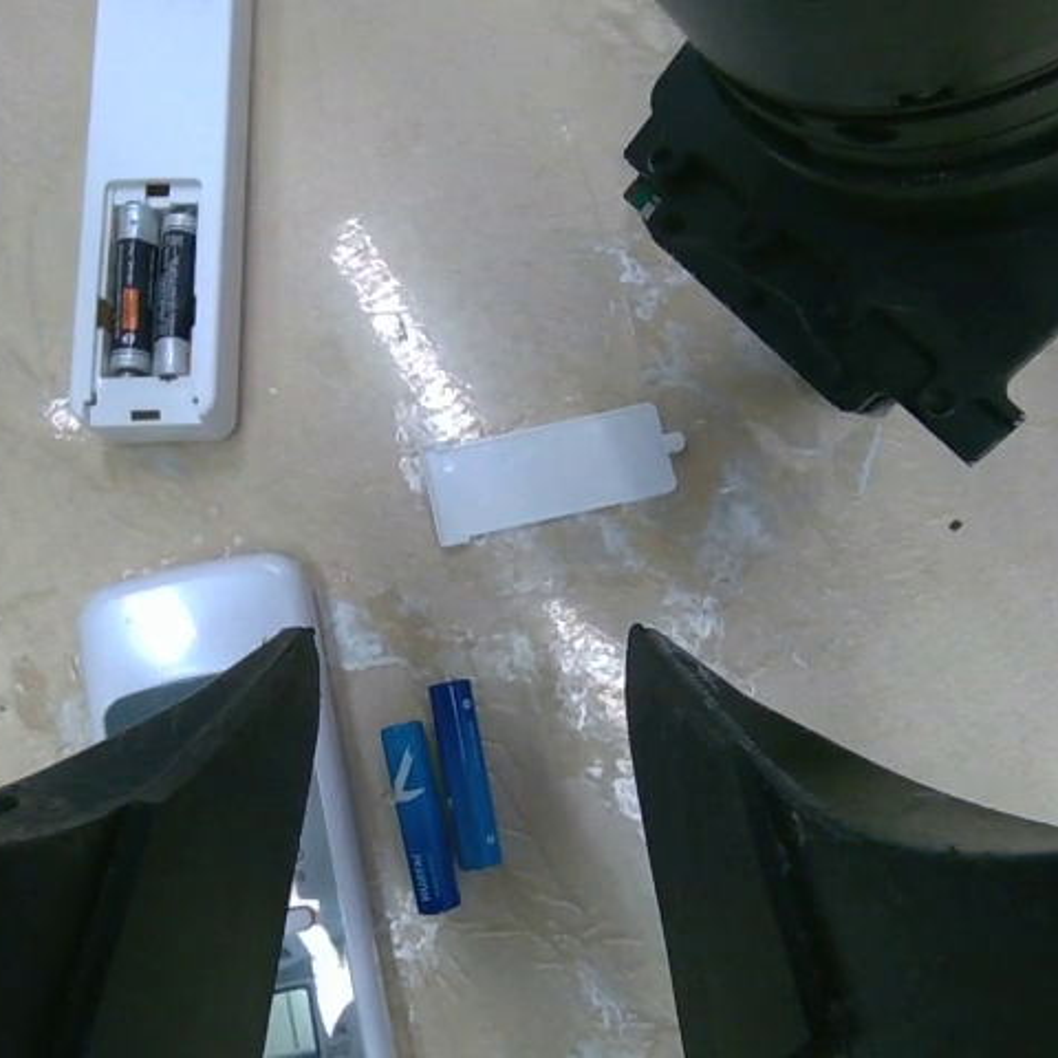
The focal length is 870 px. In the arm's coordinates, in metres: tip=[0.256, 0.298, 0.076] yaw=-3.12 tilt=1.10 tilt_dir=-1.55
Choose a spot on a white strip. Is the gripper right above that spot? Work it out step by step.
White strip: at (552, 472)
Going straight down, the gripper lands at: (470, 674)
Offset right in the picture ≈ 0.020 m
Offset up in the picture ≈ 0.051 m
Picture right, in the arm's axes = (cos(yaw), sin(yaw)) = (cos(-3.12), sin(-3.12)) = (-1.000, -0.022)
Picture up, in the arm's axes = (-sin(yaw), cos(yaw)) = (0.022, -1.000)
Move = offset right × picture right + offset up × picture up = 0.020 × (-1.000, -0.022) + 0.051 × (0.022, -1.000) = (-0.019, -0.051) m
Goal = tip + move = (0.256, 0.298) + (-0.019, -0.051) = (0.237, 0.247) m
Length of the move = √((-0.019)² + (-0.051)²) = 0.054 m
Lined up (within 0.02 m)? 0.054 ≥ 0.02, so no
